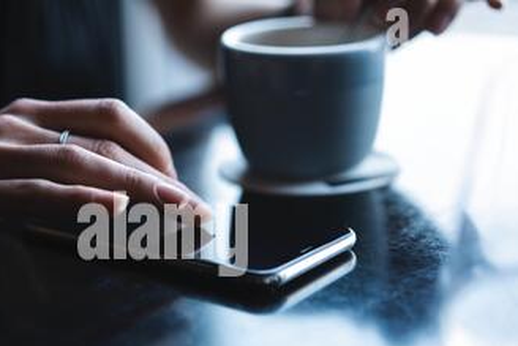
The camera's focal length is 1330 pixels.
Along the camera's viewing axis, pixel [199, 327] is fifty-one centimetres out.
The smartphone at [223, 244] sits fifty-six centimetres from the camera.
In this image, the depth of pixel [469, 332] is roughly fifty centimetres.
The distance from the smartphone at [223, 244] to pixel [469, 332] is eleven centimetres.
